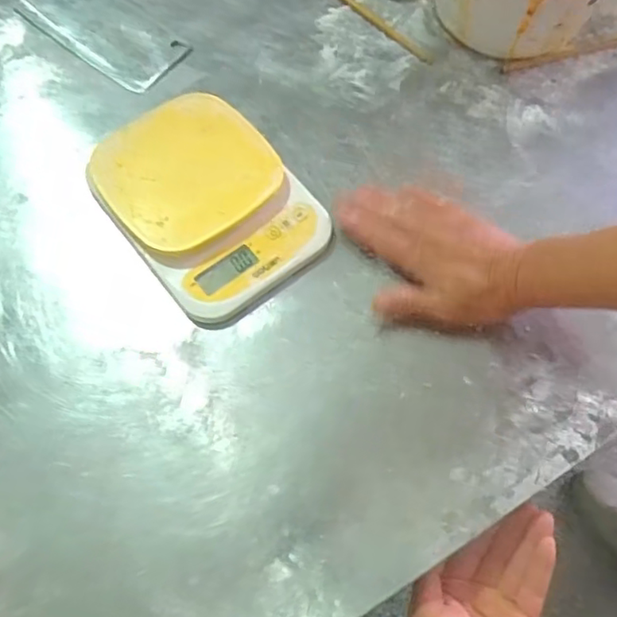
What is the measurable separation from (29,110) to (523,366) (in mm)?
514

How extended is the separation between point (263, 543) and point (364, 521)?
7.5 cm

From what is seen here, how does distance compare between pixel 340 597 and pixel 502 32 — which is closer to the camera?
pixel 340 597

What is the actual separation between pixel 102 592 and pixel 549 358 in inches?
14.83

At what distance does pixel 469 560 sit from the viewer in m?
0.485

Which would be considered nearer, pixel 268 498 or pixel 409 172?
pixel 268 498

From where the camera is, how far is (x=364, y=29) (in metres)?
0.642

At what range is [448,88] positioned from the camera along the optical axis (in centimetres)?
61.6

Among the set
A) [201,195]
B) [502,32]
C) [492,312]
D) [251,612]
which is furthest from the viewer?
[502,32]

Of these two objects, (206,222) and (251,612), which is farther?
(206,222)

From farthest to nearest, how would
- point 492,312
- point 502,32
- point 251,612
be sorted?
point 502,32 > point 492,312 > point 251,612

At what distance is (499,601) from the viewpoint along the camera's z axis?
47.1cm

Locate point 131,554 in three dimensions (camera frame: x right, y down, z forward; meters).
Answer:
(-0.124, 0.172, 0.435)

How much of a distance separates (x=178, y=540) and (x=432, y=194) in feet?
1.159

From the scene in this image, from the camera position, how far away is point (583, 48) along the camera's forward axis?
633 millimetres

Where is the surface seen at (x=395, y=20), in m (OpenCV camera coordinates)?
(0.091, -0.302, 0.651)

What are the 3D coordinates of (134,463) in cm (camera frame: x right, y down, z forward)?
(-12.9, 11.5, 46.1)

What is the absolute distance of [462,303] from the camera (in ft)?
1.571

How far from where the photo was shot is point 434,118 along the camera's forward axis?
0.599 meters

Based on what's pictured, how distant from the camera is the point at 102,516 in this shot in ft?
1.461

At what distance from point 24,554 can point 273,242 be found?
29.6 cm

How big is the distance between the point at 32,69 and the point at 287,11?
10.45 inches

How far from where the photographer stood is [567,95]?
0.612m
